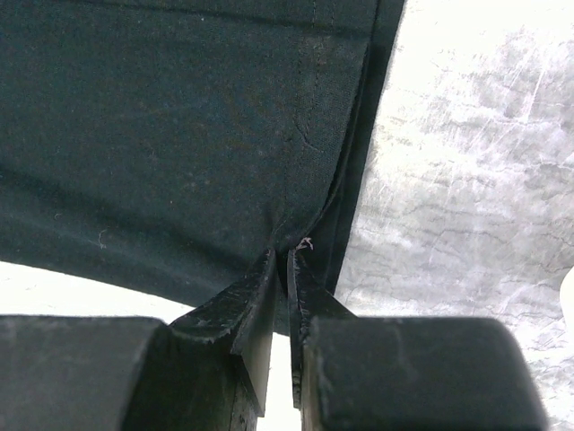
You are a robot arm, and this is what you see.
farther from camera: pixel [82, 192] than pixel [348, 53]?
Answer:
Yes.
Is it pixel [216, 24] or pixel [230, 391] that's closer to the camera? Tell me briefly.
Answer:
The nearer one is pixel [230, 391].
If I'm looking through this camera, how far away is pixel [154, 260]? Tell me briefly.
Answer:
Looks like 0.171 m.
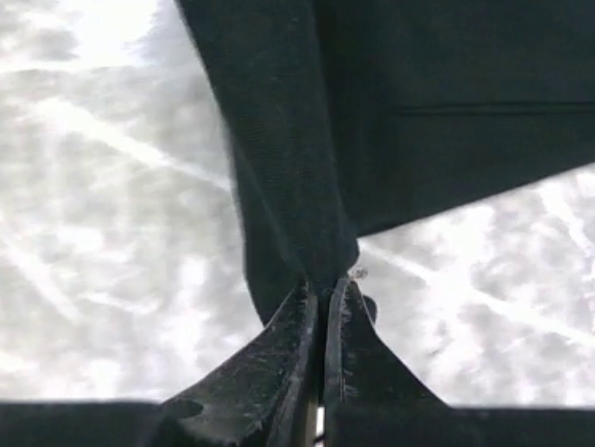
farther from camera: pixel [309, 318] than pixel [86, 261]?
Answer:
No.
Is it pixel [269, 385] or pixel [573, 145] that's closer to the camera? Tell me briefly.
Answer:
The nearer one is pixel [269, 385].
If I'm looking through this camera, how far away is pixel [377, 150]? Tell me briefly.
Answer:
Looks like 0.302 m.
